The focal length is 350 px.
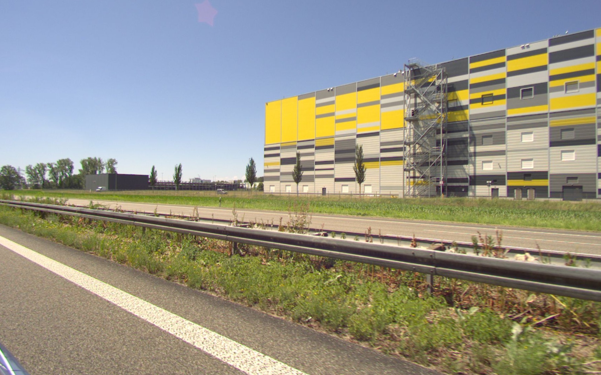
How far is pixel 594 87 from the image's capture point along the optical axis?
198ft

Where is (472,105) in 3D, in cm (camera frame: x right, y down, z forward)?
(3431, -1590, 7181)

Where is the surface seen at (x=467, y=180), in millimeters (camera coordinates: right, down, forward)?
(33300, -1401, 72178)

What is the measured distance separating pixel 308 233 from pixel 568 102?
69608 mm

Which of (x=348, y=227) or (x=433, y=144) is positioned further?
(x=433, y=144)

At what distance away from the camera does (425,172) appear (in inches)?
2896

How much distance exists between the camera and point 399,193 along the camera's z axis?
2735 inches

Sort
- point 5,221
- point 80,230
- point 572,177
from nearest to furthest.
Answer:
point 80,230
point 5,221
point 572,177

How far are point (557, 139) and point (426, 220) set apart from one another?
184 feet

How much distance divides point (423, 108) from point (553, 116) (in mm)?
22904

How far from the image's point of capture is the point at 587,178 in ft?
200

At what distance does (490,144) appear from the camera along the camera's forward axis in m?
69.8

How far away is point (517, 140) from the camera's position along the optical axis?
220ft

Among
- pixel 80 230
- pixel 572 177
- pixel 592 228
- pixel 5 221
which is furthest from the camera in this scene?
pixel 572 177

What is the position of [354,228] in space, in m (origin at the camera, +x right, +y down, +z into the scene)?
(2.24, 1.66, 14.95)

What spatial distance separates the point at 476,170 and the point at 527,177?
8464 mm

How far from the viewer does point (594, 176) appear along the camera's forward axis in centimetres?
6033

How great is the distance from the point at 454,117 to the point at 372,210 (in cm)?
5161

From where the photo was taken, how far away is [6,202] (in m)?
18.4

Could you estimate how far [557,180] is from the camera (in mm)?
63333

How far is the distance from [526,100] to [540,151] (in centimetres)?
956

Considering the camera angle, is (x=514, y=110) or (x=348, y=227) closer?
(x=348, y=227)

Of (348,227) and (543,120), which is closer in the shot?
(348,227)
